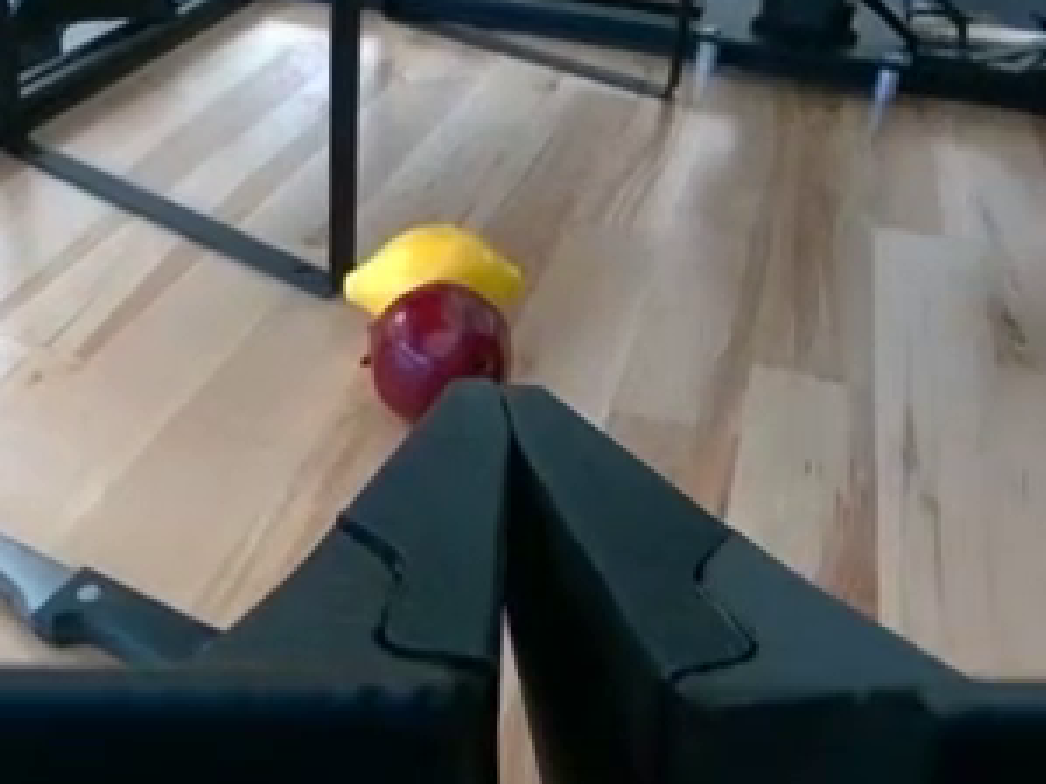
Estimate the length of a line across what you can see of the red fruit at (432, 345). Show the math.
Physical size ≈ 4.6 cm
Opposite edges: (372, 373), (499, 315)
Apparent size = √((499 − 372)² + (373 − 315)²) = 140 px
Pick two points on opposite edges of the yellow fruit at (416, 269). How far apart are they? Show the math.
Physical size ≈ 6.0 cm
Opposite edges: (350, 273), (511, 265)
Apparent size = √((511 − 350)² + (273 − 265)²) = 161 px
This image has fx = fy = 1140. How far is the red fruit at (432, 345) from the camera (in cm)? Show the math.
Distance from the camera = focal length × physical size ÷ apparent size = 1140 × 4.6 ÷ 140 = 37.5 cm
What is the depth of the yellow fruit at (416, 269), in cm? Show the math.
Distance from the camera = focal length × physical size ÷ apparent size = 1140 × 6.0 ÷ 161 = 42.5 cm
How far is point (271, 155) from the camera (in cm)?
57.8
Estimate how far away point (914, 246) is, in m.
0.526
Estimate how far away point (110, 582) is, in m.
0.299
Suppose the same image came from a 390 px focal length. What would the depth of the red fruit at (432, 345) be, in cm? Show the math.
Distance from the camera = focal length × physical size ÷ apparent size = 390 × 4.6 ÷ 140 = 12.8 cm
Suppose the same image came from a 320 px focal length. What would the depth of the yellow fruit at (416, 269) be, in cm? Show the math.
Distance from the camera = focal length × physical size ÷ apparent size = 320 × 6.0 ÷ 161 = 11.9 cm
